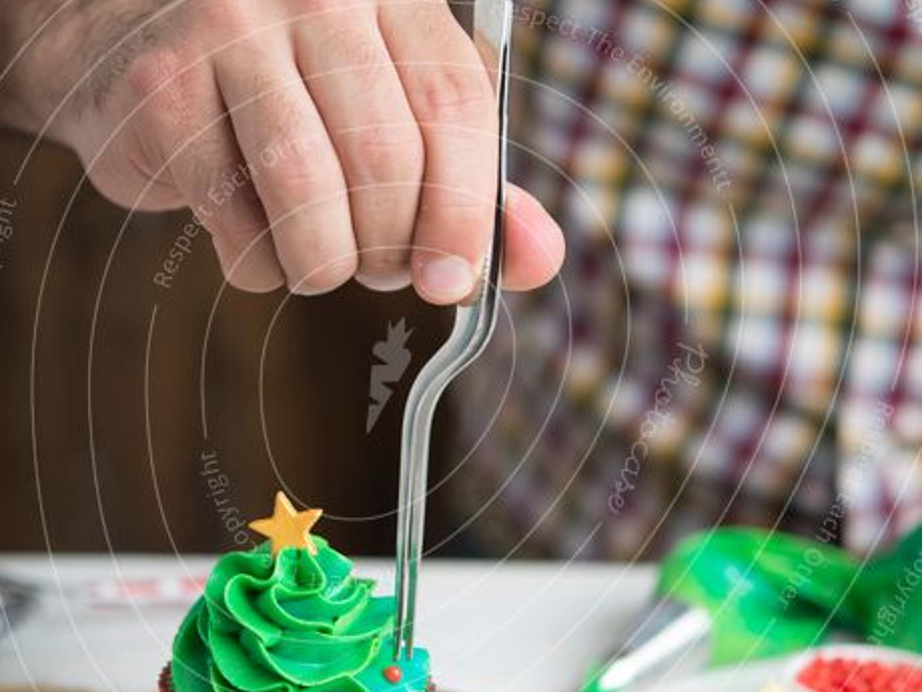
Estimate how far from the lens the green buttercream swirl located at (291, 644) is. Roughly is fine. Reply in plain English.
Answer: Estimated at 0.67 m.
